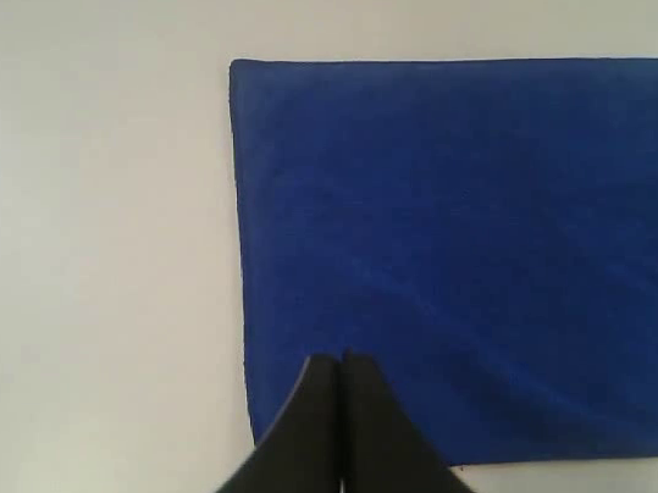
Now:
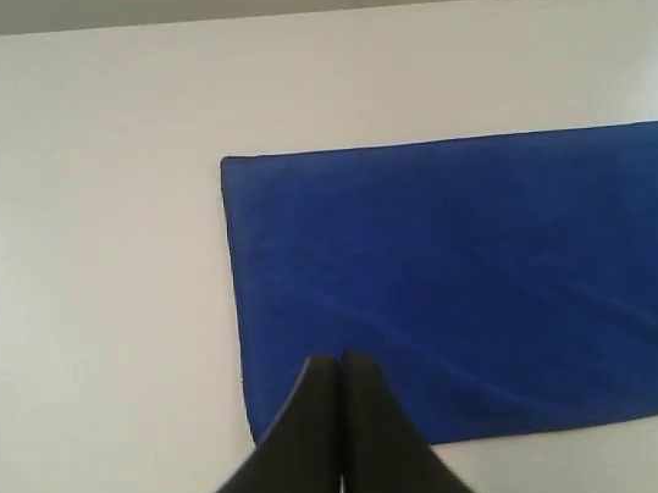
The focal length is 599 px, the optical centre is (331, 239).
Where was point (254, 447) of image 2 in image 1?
[253, 447]
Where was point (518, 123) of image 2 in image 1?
[605, 42]
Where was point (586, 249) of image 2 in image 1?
out of view
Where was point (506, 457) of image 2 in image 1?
[565, 488]
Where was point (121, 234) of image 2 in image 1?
[101, 154]
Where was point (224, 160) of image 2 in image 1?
[234, 64]
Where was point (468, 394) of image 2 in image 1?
[523, 403]
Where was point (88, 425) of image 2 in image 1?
[49, 405]
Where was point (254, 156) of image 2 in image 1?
[272, 62]
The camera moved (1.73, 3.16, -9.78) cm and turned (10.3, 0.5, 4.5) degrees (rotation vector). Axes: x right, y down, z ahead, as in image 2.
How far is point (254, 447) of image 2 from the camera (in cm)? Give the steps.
Match in image 1: (253, 447)
Lens distortion: small
With the camera's turn undone = (253, 447) rotated by (-10.3, -0.5, -4.5) degrees = (263, 584)
Disparity in y = 584 − 447 = 137 px
Pixels from centre = 584 − 239 = 345 px
Depth = (focal length × move down − pixels from centre × move ahead) ÷ disparity = (599 × 3.16 − 345 × (-9.78)) ÷ 137 = (1892.84 − (-3374.1)) ÷ 137 = 5266.94 ÷ 137 = 38.4 cm
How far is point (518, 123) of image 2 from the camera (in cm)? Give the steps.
Match in image 1: (605, 42)
Lens distortion: small
With the camera's turn undone = (605, 42) rotated by (-10.3, -0.5, -4.5) degrees = (575, 137)
Disparity in x = 575 − 518 = 57 px
Pixels from centre = 575 − 331 = 244 px
Depth = (focal length × move right − pixels from centre × move ahead) ÷ disparity = (599 × 1.73 − 244 × (-9.78)) ÷ 57 = (1036.27 − (-2386.32)) ÷ 57 = 3422.59 ÷ 57 = 60.0 cm
